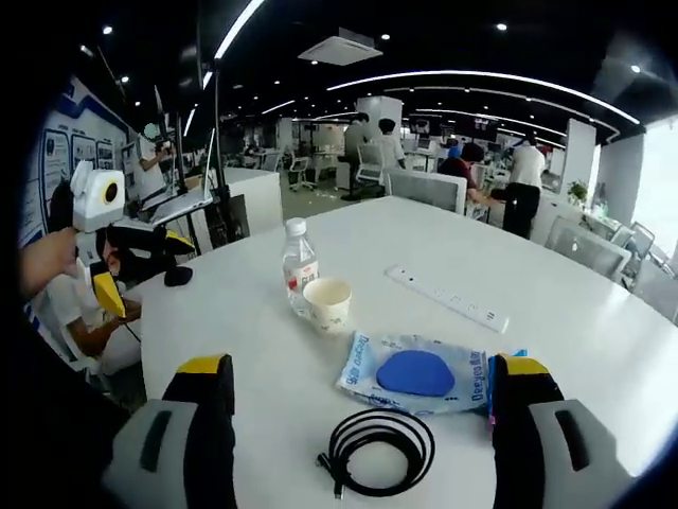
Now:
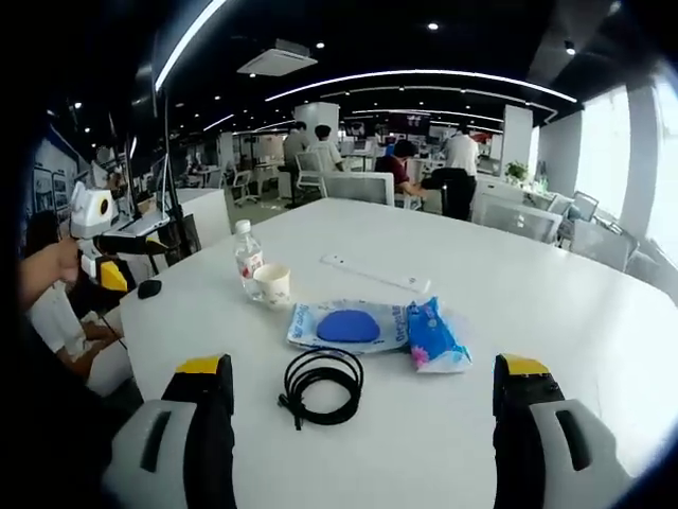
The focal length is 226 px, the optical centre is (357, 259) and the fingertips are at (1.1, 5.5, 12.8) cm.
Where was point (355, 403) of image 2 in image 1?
[414, 480]
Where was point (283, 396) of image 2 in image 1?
[324, 456]
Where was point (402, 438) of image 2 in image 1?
out of view
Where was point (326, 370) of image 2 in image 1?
[385, 434]
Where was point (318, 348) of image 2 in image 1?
[378, 403]
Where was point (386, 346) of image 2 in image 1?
[460, 405]
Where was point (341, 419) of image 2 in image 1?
[393, 493]
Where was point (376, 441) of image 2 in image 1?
out of view
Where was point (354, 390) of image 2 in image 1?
[415, 461]
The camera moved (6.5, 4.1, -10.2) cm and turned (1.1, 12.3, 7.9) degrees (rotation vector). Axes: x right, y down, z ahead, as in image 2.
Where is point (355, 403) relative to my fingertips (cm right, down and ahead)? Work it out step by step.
Match in image 1: (414, 480)
Lens distortion: too large to triangulate
Depth: about 26.9 cm
Right of the camera: about -0.3 cm
Down from the camera: about 20.2 cm
From the fingertips = (right, down, depth) - fingertips = (-0.3, 20.2, 26.9) - (1.1, 5.5, 12.8) = (-1.4, 14.7, 14.1) cm
Would closing now pinch that exact spot? no
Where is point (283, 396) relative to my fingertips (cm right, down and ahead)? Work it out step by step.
Match in image 1: (324, 456)
Lens distortion: too large to triangulate
Depth: about 27.6 cm
Right of the camera: about -11.0 cm
Down from the camera: about 20.2 cm
From the fingertips = (right, down, depth) - fingertips = (-11.0, 20.2, 27.6) - (1.1, 5.5, 12.8) = (-12.1, 14.7, 14.8) cm
Would closing now pinch that exact spot? no
